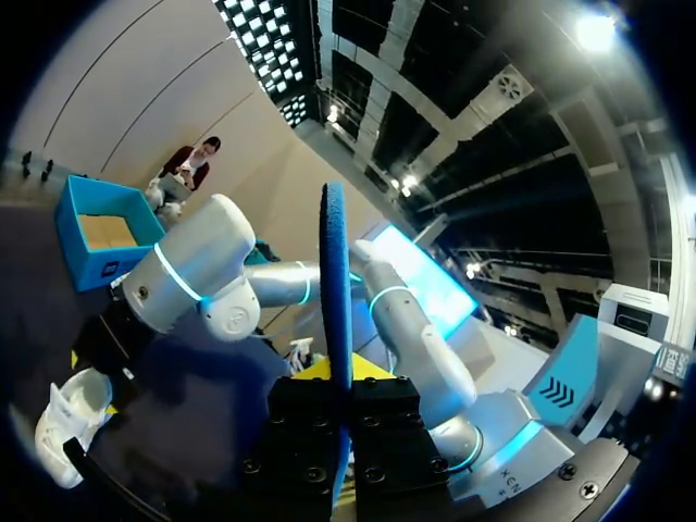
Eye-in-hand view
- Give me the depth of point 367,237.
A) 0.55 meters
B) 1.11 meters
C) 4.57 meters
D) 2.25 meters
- D
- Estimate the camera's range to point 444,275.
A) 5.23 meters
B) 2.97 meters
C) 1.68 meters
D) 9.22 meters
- C
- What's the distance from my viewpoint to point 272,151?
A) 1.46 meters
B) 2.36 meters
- B
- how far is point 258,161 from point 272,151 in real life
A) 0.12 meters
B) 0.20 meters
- B
